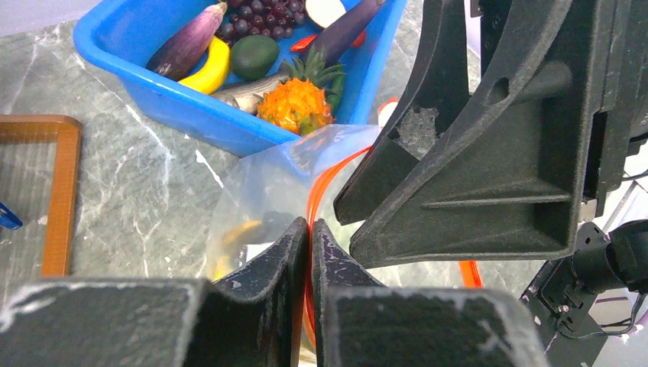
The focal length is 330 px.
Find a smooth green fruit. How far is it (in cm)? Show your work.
Location: (255, 50)
Opposite edges: (238, 76), (265, 36)
Span in pixels = sqrt((265 - 238)**2 + (76 - 36)**2) = 48 px
Actual span ~ 7.1 cm
Distance = focal length * actual span / span in pixels = 330 * 7.1 / 48 = 48.8 cm
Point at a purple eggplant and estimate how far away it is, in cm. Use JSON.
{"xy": [174, 60], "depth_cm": 42.6}
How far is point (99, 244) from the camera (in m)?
0.36
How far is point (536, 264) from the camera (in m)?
0.50
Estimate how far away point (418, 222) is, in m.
0.13
